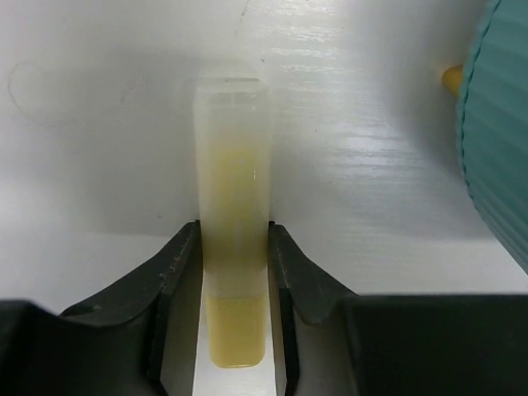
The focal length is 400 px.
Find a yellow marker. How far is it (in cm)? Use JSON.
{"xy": [233, 111], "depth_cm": 12.2}
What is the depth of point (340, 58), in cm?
12.3
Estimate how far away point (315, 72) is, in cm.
12.5
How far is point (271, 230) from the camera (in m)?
0.134
